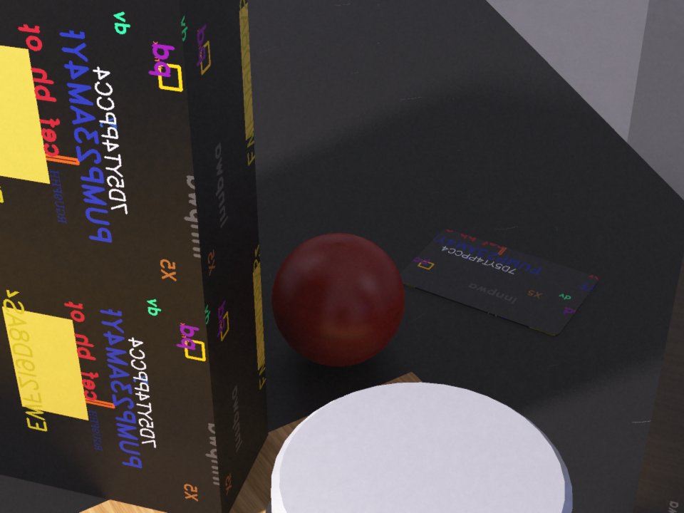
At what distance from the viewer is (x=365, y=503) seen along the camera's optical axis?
27.6 centimetres

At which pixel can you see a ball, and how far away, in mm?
[338,299], 497 mm

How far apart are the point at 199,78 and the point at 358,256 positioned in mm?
164

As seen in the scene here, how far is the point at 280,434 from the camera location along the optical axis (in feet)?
1.633

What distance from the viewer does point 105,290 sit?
1.327 feet

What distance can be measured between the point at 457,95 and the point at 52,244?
0.401m

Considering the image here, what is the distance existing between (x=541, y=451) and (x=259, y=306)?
0.186 m

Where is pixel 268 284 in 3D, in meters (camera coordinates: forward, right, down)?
(0.585, -0.036, 0.014)

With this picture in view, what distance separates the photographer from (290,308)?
505mm

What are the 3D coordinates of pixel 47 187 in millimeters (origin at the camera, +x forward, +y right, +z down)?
(387, -95, -22)

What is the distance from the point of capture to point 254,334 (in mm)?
454

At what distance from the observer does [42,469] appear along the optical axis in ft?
1.535

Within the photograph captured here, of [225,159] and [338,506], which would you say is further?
[225,159]

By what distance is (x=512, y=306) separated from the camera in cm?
56.9

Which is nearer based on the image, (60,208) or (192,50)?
(192,50)

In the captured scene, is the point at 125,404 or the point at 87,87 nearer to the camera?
the point at 87,87

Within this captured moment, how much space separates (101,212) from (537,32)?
8.066 feet

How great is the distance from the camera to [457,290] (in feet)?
1.902
